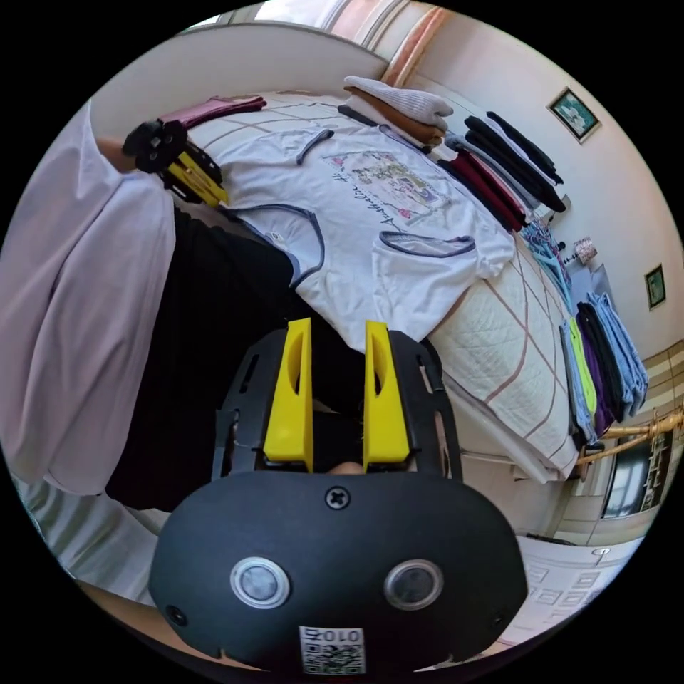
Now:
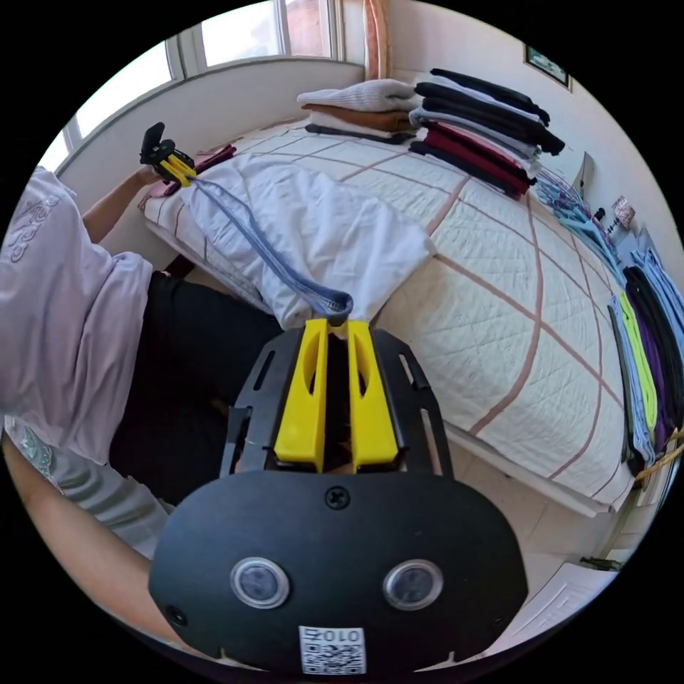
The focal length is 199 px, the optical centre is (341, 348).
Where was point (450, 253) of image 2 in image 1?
[487, 276]
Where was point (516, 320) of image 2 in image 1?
[517, 329]
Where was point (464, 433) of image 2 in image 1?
[479, 403]
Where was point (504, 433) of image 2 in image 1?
[503, 402]
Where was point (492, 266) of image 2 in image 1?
[505, 290]
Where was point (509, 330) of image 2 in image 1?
[514, 335]
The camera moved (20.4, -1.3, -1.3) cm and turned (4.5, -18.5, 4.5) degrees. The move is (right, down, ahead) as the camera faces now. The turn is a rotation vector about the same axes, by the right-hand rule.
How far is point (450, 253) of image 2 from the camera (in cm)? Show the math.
Same point in image 1: (487, 276)
Lens distortion: too large to triangulate
Estimated depth ≈ 22.6 cm
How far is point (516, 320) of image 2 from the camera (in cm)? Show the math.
Same point in image 1: (517, 329)
Lens distortion: too large to triangulate
Estimated depth ≈ 19.3 cm
